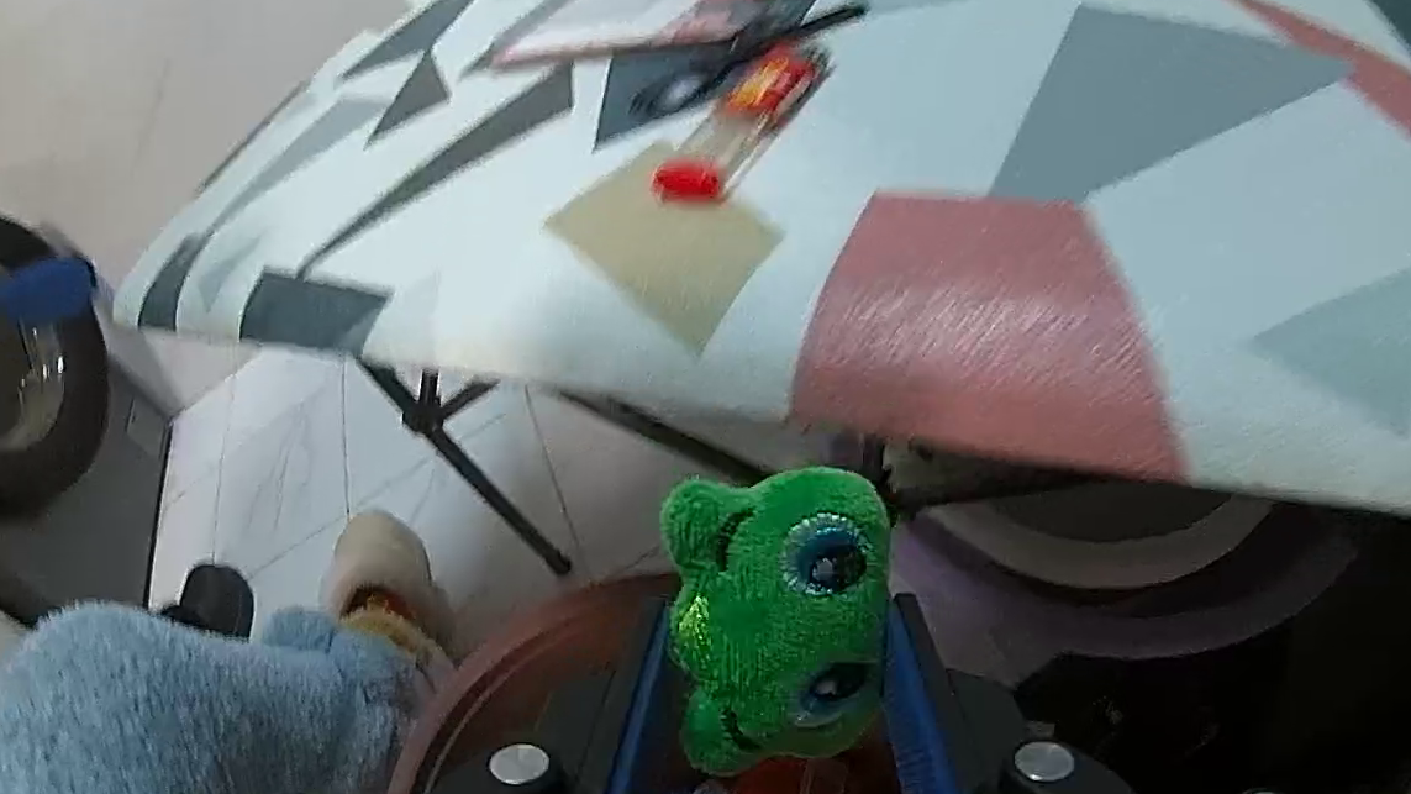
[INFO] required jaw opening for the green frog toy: 3.1 centimeters.
